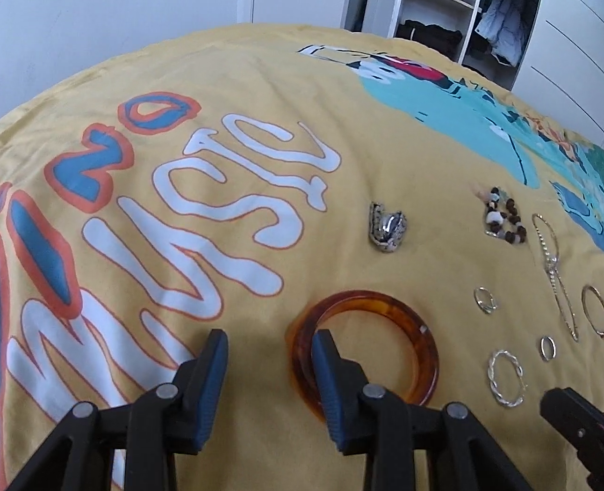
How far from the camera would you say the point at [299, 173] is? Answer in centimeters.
About 20.4 centimeters from the camera.
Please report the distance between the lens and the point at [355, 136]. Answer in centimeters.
Around 25.8 centimeters.
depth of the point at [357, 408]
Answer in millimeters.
Estimated at 73 millimeters.
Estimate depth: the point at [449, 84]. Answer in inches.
Maybe 19.6 inches.
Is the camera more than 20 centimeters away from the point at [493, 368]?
no
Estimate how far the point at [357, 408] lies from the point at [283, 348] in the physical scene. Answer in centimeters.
Close to 5.4 centimeters.
